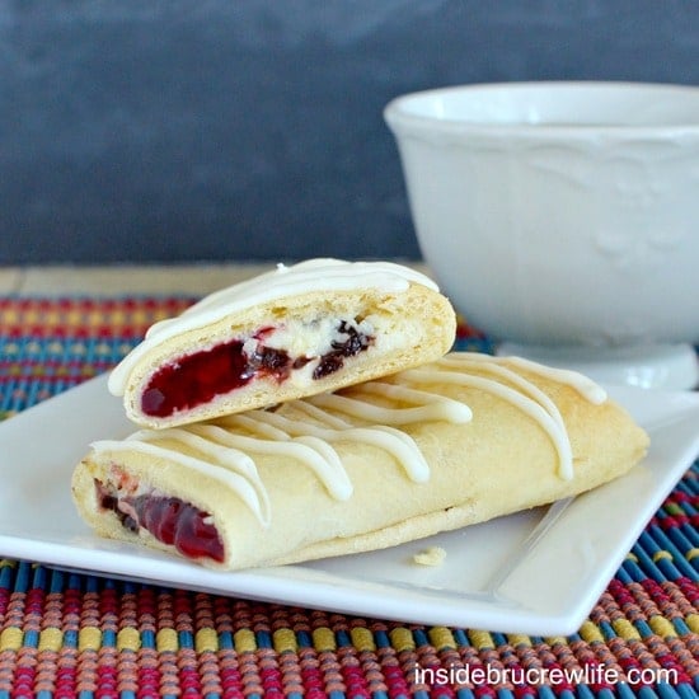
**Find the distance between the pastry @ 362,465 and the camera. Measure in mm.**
Somewhere near 389 millimetres.

